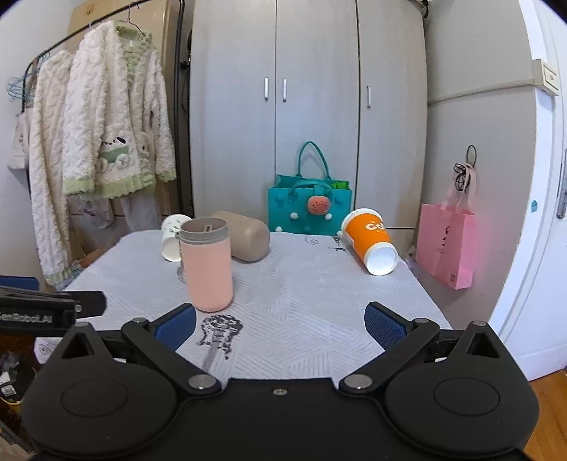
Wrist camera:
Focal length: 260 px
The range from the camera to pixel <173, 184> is 126.5 cm.
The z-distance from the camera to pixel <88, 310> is 14.4 cm.
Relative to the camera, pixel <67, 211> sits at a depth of 79.4 cm.
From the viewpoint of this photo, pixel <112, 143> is 67.0 cm away.
